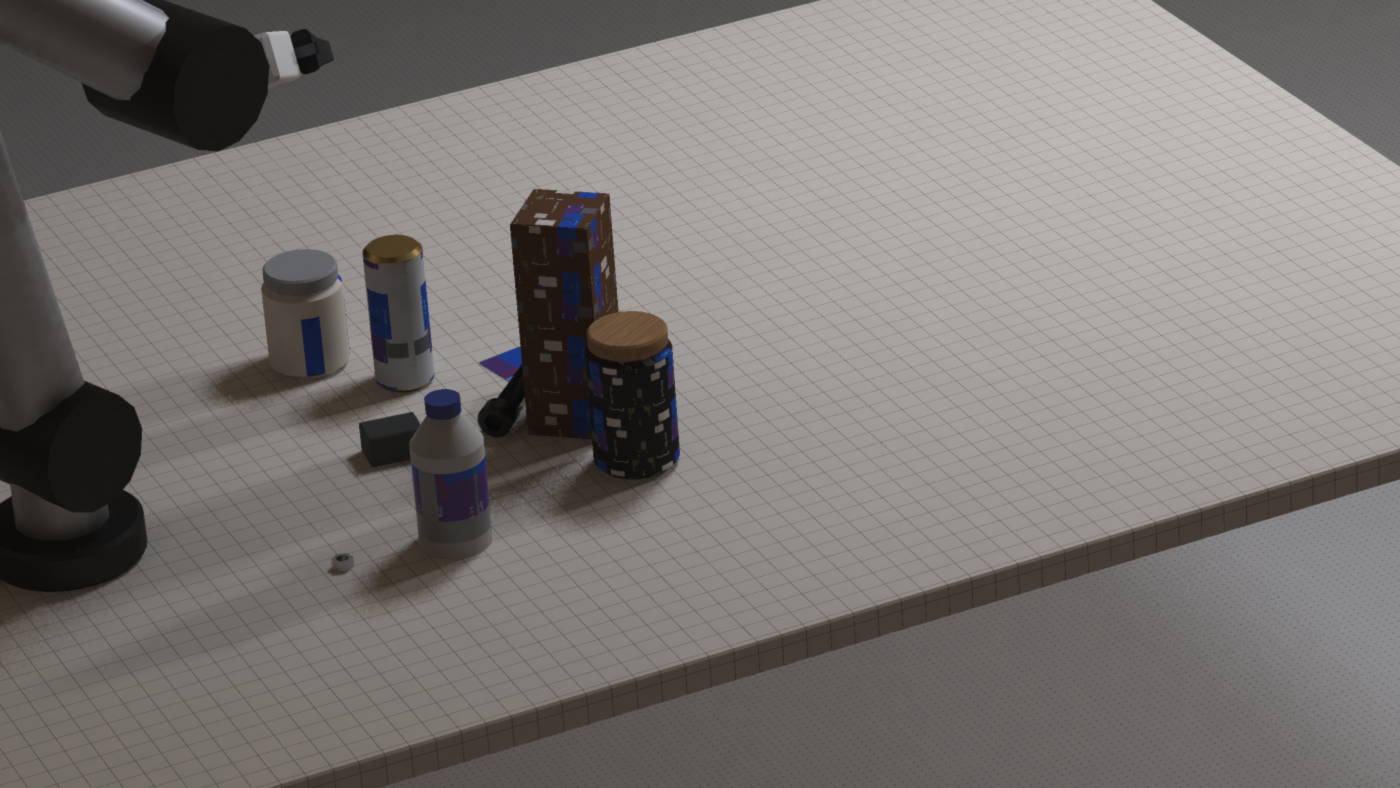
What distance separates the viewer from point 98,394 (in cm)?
421.7

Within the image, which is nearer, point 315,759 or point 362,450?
point 315,759

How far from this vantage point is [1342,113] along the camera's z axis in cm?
690.7

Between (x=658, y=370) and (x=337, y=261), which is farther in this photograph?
(x=337, y=261)

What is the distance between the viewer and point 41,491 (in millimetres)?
4224

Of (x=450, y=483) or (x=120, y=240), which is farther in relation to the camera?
(x=120, y=240)

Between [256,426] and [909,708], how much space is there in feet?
4.332

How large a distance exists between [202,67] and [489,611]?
0.508m

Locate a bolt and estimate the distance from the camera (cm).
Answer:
[502, 408], 444.4 cm

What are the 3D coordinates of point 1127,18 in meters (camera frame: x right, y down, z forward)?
(0.431, -0.379, 5.164)

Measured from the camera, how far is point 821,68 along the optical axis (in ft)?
16.741

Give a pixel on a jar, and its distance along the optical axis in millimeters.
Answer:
(304,314), 4540 millimeters

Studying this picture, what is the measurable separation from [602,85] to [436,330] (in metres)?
0.536

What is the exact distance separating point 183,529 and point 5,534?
0.155 meters

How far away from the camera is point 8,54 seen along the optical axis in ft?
24.144

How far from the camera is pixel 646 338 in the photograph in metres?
4.324

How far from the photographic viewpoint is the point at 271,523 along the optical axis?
434.7cm

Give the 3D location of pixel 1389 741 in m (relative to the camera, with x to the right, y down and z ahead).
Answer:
(0.742, 0.374, 5.505)

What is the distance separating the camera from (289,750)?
402.0 centimetres
